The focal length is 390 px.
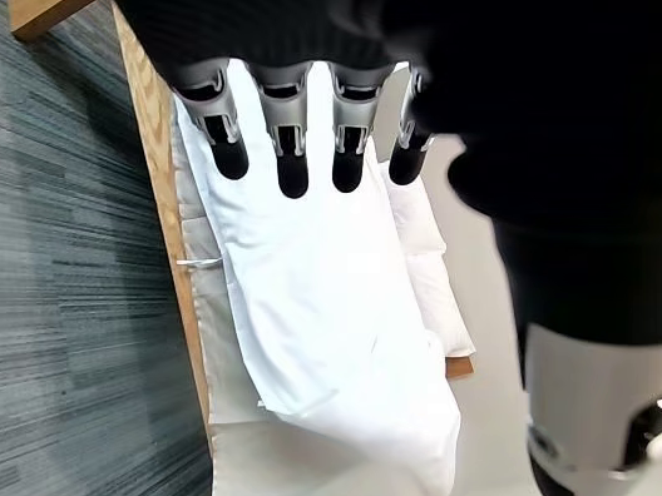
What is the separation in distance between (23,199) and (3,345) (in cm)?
25.4

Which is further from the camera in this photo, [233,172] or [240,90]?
[240,90]

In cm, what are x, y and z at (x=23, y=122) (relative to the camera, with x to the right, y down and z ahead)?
(-56.7, -23.2, 70.9)

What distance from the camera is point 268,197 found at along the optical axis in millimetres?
584

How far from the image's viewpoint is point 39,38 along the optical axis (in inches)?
30.99

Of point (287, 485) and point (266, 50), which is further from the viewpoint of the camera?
point (287, 485)

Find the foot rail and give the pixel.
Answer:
(163, 169)

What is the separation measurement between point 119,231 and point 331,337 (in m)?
0.581

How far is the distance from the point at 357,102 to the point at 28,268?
0.738m

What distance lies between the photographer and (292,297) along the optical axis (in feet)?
1.864

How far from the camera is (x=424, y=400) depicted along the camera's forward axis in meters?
0.619

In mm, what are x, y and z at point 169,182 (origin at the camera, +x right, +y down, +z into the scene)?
(-266, -109, 641)

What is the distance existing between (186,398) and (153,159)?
577 millimetres

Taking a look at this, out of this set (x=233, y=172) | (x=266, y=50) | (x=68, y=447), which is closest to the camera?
(x=266, y=50)

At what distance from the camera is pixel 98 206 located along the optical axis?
2.695 feet

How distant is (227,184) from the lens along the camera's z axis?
1.885 feet

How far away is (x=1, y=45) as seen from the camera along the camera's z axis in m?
0.706

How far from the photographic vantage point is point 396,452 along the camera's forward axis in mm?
555
